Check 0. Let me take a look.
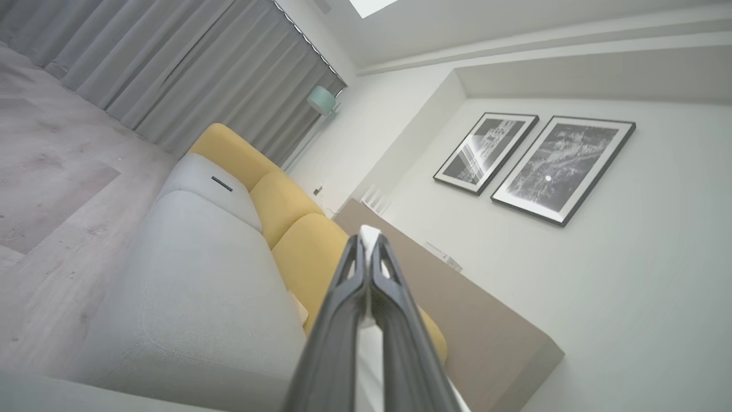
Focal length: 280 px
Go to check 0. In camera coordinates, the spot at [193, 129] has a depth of 3.20 meters.
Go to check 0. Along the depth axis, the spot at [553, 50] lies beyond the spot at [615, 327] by 0.64 meters.
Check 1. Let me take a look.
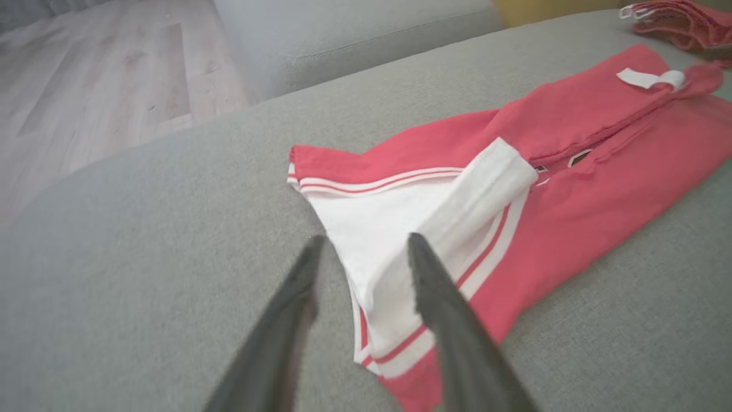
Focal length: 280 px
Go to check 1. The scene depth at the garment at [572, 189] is 0.20 meters.
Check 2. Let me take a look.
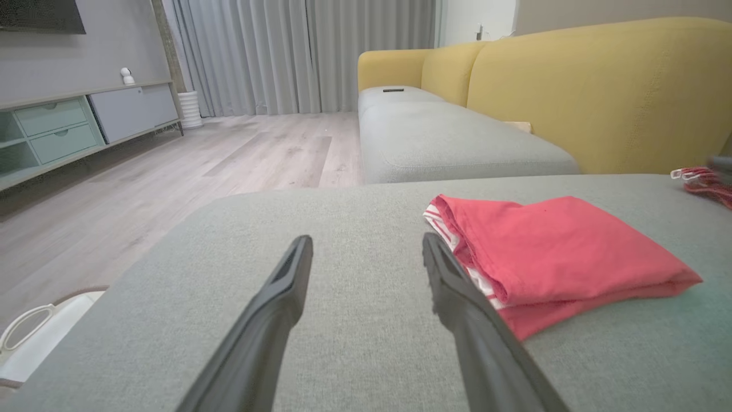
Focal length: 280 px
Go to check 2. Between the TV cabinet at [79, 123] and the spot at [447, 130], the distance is 2.18 meters.
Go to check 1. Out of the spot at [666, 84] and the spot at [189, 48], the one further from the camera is the spot at [189, 48].
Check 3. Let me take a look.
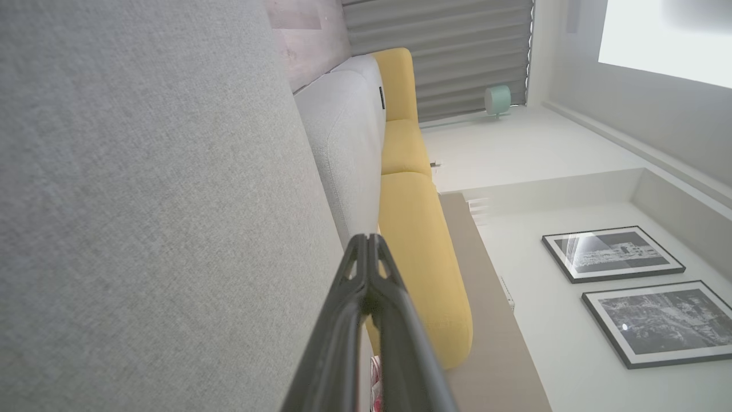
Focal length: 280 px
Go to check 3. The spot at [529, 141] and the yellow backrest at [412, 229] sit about 2.09 meters from each other.
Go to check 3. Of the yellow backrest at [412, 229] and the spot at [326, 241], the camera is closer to the spot at [326, 241].
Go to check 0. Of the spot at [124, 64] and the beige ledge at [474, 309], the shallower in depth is the beige ledge at [474, 309].
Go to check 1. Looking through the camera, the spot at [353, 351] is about 0.16 meters away.
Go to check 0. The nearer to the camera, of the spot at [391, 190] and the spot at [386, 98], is the spot at [391, 190].
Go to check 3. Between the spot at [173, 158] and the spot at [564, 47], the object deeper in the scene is the spot at [564, 47].
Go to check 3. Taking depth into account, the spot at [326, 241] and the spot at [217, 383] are 0.24 meters apart.
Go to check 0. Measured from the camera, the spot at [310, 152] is 3.33 meters away.
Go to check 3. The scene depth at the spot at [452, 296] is 0.95 meters.
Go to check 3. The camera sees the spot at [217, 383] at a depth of 0.18 meters.
